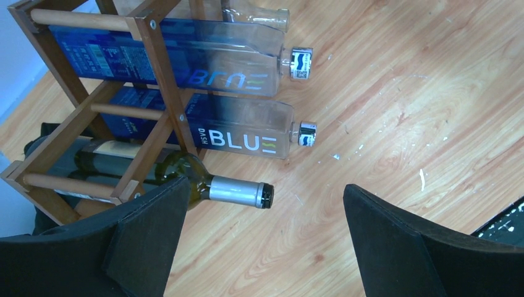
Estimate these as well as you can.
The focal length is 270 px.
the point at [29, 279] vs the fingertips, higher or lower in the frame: lower
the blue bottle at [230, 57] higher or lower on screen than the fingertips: higher
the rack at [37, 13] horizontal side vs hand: left
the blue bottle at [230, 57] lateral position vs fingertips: 4.0cm left
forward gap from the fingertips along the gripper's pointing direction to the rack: 15.8cm
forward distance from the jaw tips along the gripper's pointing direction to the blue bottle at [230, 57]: 17.0cm
